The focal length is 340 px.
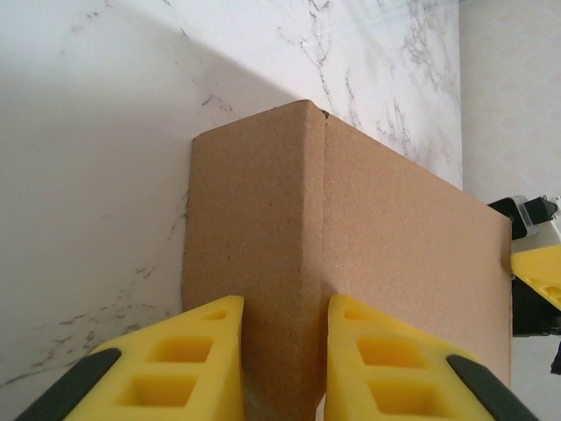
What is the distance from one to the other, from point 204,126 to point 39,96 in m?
0.05

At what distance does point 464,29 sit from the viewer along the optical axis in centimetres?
68.6

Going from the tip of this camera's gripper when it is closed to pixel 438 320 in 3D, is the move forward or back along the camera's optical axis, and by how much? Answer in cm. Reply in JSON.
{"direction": "forward", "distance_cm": 5.4}

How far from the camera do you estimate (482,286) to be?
201mm

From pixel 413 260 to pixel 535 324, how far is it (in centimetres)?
24.5

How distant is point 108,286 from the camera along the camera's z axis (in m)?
0.09

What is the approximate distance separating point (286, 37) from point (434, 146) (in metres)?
0.34

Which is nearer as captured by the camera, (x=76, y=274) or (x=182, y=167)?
(x=76, y=274)

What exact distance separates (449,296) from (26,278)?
162 mm

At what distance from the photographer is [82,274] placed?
0.09 m

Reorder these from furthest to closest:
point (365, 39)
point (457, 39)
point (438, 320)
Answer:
point (457, 39)
point (365, 39)
point (438, 320)

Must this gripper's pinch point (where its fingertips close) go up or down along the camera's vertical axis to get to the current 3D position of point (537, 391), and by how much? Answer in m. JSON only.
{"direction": "down", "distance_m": 0.304}

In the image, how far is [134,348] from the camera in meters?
0.07

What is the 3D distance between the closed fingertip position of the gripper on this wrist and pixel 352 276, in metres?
0.02

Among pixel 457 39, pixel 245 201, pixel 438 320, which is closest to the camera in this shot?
pixel 245 201

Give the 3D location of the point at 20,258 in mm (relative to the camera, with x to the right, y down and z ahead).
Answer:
(-58, 11, 76)

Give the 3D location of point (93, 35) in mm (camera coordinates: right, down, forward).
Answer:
(-49, -46, 90)

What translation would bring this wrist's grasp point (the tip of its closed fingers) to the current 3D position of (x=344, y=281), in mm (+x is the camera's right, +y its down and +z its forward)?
(18, -9, 2)

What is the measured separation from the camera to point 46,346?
0.263 feet

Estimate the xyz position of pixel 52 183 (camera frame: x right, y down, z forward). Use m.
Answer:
(-0.055, -0.006, 0.082)

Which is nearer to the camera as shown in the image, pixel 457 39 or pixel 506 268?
pixel 506 268

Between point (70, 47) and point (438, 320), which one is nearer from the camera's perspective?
point (70, 47)

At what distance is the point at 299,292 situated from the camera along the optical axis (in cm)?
8.2

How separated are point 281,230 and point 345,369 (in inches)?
1.48

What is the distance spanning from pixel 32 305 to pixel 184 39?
0.09 metres

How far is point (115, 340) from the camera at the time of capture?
6.8cm

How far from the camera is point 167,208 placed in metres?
0.11
